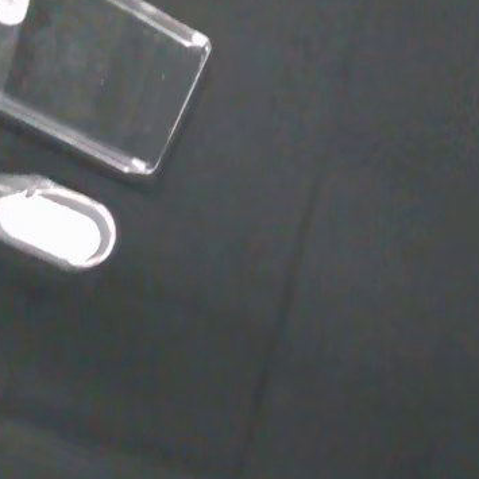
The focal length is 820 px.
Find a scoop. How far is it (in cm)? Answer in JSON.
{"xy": [42, 219], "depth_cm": 40.6}
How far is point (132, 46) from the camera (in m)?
0.461
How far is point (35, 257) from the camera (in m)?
0.408
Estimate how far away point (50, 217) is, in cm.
40.8
